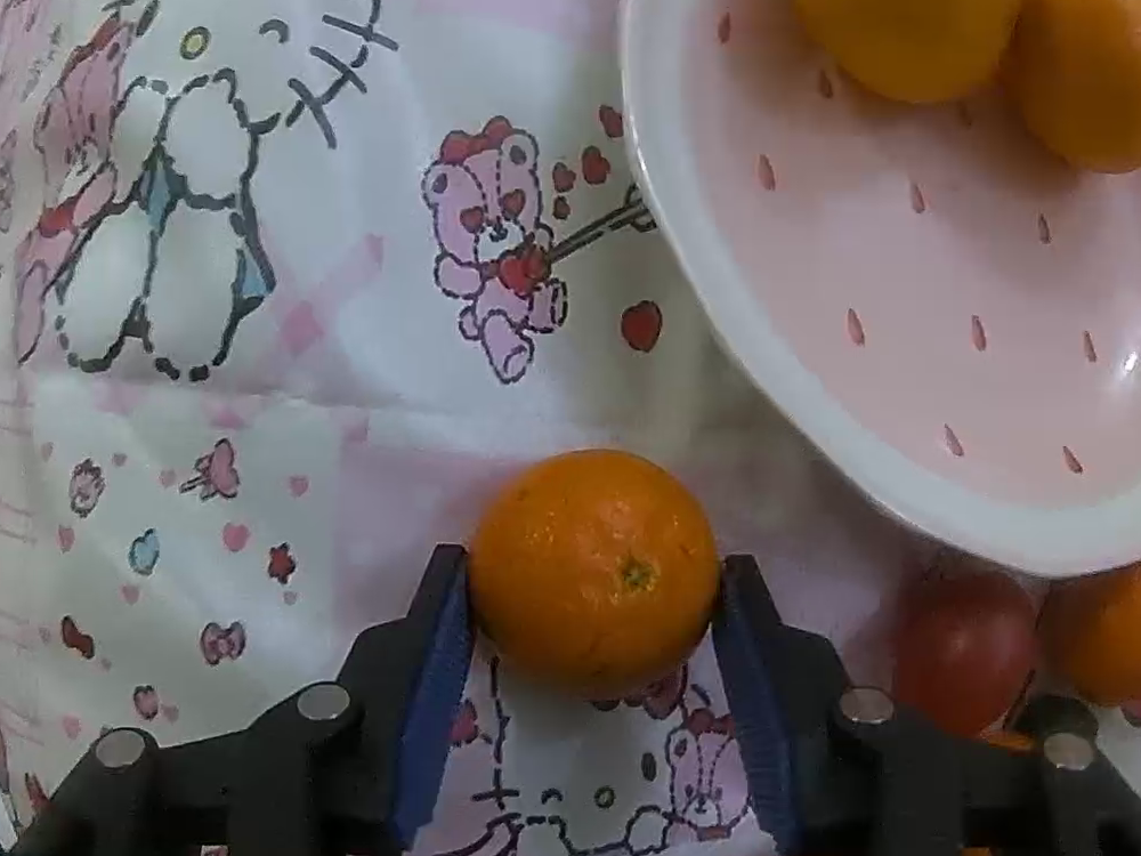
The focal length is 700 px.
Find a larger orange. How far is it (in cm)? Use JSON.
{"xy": [590, 559], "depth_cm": 10.2}
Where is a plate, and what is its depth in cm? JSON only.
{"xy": [1021, 348], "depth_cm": 15.2}
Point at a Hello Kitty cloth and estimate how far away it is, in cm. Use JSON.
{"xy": [274, 240], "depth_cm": 11.8}
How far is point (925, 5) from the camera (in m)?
0.12
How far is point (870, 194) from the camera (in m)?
0.15
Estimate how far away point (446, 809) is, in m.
0.12
